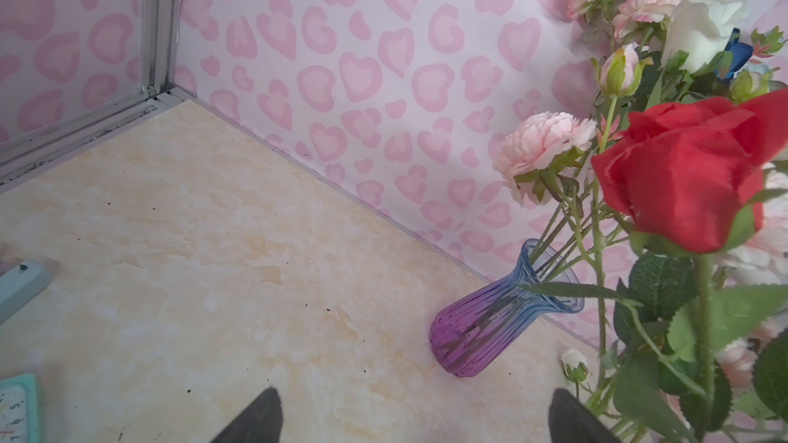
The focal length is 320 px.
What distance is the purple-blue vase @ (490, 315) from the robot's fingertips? about 369 mm
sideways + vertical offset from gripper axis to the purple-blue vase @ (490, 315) 113 mm right, 213 mm down
